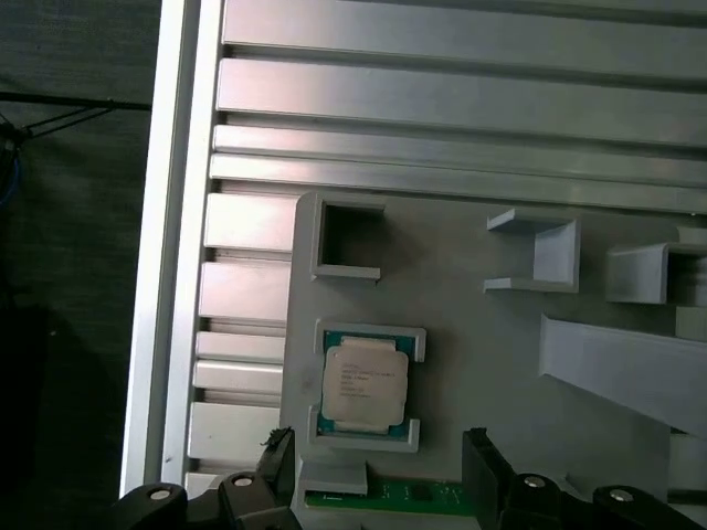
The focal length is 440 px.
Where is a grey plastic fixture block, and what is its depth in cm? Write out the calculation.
Position in the image: (676, 275)
Endpoints: (656, 302), (658, 244)
Span in the image = √((658 − 656)² + (302 − 244)²) = 58 px
True span ≈ 2.8 cm
Distance = focal length × true span ÷ span in the image = 440 × 2.8 ÷ 58 = 21.2 cm
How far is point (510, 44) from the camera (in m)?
0.255
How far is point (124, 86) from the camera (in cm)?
112.9
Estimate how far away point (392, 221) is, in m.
0.246
